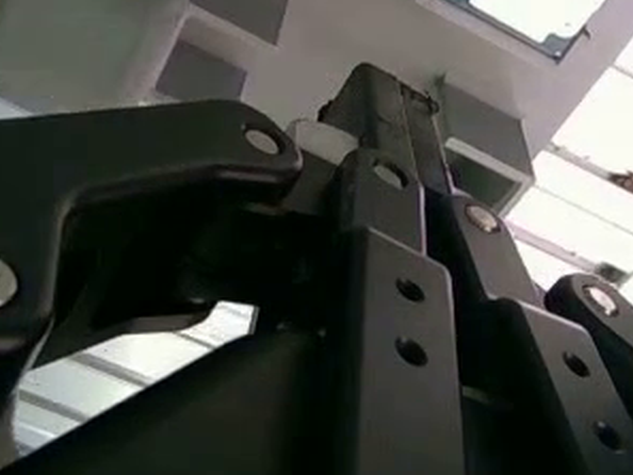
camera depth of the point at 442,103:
28.4 cm
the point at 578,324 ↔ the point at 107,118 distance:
6.3 cm
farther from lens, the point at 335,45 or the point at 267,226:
The point at 335,45
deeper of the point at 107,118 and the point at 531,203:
The point at 531,203
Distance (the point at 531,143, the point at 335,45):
8.1 cm
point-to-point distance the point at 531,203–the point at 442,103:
7.0 cm
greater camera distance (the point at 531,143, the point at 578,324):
The point at 531,143
